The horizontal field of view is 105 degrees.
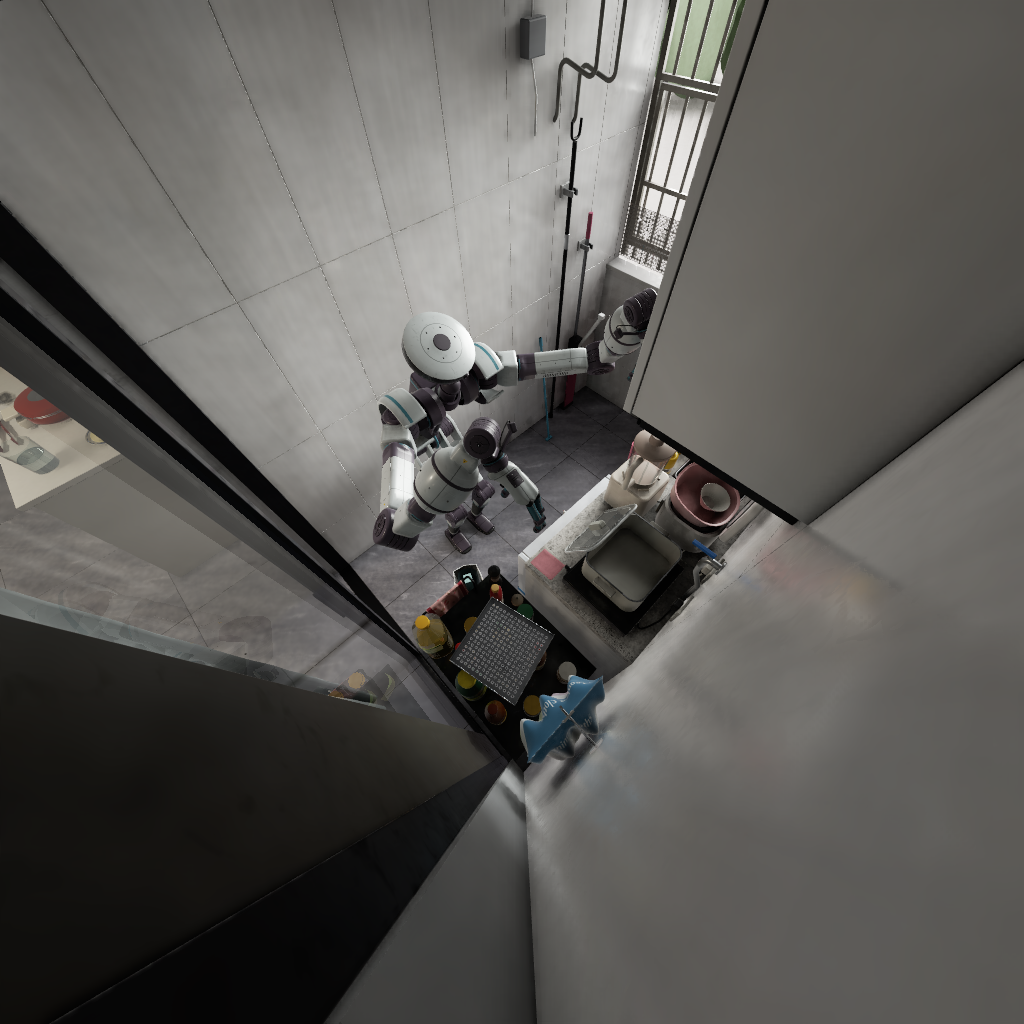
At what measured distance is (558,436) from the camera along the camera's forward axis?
3.056 meters

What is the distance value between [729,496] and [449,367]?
1.108 meters

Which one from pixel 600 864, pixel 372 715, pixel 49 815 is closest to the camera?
pixel 49 815

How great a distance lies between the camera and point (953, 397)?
36.8 centimetres

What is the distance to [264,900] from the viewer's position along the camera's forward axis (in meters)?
0.149

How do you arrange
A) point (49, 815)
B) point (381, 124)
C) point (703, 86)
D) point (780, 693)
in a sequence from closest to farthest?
point (49, 815) → point (780, 693) → point (381, 124) → point (703, 86)

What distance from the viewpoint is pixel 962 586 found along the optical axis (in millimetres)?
174

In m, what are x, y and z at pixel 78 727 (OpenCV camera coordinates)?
(-0.155, 0.077, 0.141)

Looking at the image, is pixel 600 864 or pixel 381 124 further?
pixel 381 124

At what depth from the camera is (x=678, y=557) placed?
137.7cm

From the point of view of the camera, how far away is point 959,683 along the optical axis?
13.6cm

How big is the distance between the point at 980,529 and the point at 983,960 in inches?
7.73

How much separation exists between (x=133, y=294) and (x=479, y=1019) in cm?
159.4

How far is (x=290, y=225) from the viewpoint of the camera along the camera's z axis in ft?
4.025

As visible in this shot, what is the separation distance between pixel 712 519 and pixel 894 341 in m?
1.159

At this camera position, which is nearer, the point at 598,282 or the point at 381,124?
the point at 381,124

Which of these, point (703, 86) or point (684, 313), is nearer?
point (684, 313)

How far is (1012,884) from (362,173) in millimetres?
1778

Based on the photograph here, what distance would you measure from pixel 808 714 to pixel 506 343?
2.360 m

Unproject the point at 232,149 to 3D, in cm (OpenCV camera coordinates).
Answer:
(-74.0, -96.0, 103.8)

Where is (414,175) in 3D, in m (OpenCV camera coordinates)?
(-0.345, -1.190, 1.387)

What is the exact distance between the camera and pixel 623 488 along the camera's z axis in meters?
1.441

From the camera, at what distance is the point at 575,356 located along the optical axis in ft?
5.196
